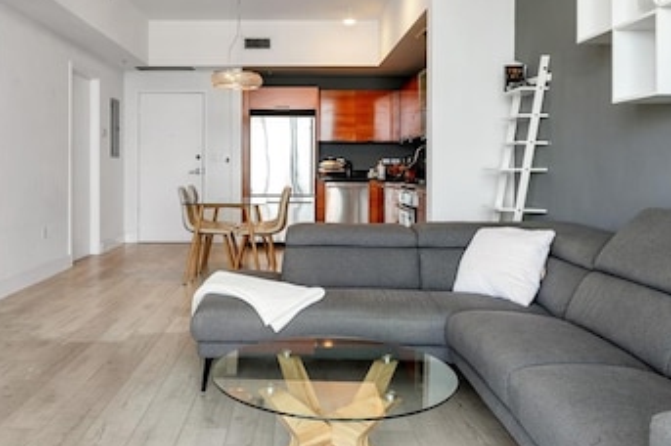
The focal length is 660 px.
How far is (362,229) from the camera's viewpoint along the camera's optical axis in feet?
12.9

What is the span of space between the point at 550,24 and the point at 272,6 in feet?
13.0

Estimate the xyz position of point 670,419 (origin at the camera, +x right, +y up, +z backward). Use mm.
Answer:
(676, -392, -1414)

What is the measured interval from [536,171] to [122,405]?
3.06m

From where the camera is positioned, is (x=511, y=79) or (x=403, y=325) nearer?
(x=403, y=325)

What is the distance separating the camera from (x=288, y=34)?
8206 mm

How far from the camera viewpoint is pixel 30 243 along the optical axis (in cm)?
576

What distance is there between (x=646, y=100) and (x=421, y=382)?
1.70 metres

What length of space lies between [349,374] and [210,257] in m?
5.47

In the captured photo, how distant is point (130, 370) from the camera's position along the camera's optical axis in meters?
3.50

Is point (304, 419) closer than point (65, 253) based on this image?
Yes

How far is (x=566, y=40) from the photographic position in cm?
413

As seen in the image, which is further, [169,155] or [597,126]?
[169,155]

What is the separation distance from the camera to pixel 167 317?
4678 mm

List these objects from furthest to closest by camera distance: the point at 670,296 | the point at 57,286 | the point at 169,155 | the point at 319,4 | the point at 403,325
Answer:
the point at 169,155
the point at 319,4
the point at 57,286
the point at 403,325
the point at 670,296

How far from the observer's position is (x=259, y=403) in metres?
2.03

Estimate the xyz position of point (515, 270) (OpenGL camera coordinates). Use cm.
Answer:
(90, -23, -339)

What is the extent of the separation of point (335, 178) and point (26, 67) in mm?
4385

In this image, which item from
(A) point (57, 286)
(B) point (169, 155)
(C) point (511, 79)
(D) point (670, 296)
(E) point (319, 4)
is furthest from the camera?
(B) point (169, 155)

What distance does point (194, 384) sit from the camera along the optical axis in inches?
131

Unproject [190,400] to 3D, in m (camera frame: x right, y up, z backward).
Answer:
(-0.68, -0.81, -3.11)

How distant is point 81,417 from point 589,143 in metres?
3.06

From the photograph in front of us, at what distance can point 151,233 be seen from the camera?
895 cm
